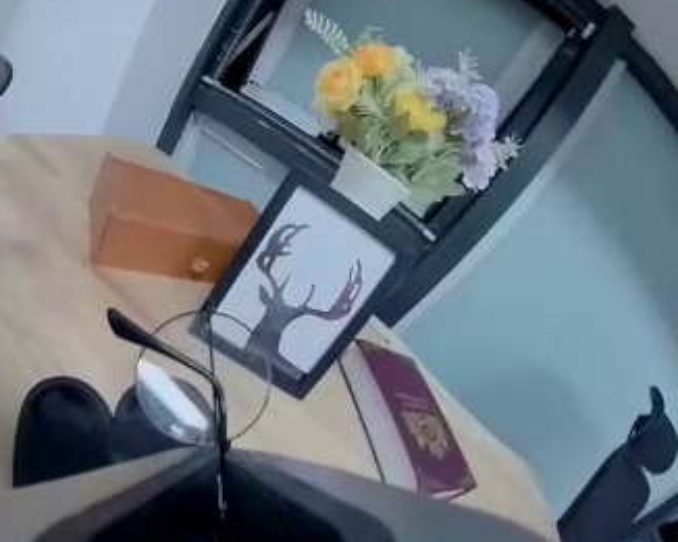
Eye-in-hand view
<question>Determine whether pixel (1, 150) is located at a distance greater than 27 inches from the camera.
(A) Yes
(B) No</question>
<answer>(B)</answer>
<question>Determine whether pixel (44, 198) is located at a distance greater than 7 inches from the camera.
(A) Yes
(B) No</question>
<answer>(A)</answer>
<question>Determine whether pixel (273, 376) is located at a distance greater than 30 inches from the camera.
(A) No
(B) Yes</question>
<answer>(A)</answer>
<question>Determine whether pixel (175, 297) is located at a distance greater than 20 inches from the camera.
(A) No
(B) Yes</question>
<answer>(A)</answer>
<question>Determine whether pixel (496, 194) is located at a distance greater than 80 inches from the camera.
(A) Yes
(B) No</question>
<answer>(B)</answer>
<question>Determine whether pixel (113, 55) is located at a distance greater than 10 inches from the camera.
(A) Yes
(B) No</question>
<answer>(A)</answer>
